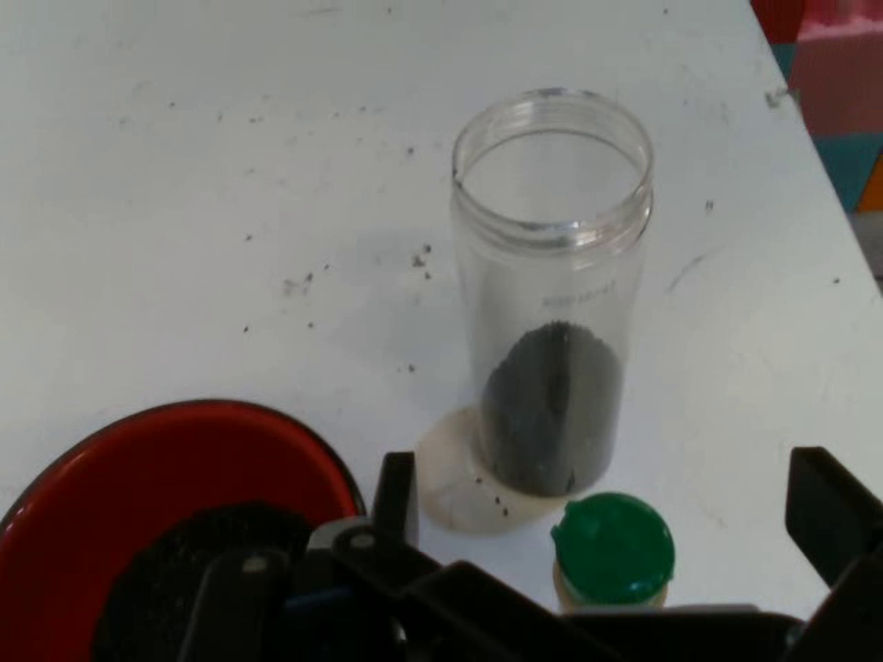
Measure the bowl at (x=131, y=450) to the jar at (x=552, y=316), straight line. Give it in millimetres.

195

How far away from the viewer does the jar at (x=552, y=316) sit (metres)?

0.271

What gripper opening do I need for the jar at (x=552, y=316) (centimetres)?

6.0

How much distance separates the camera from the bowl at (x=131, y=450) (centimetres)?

35.6

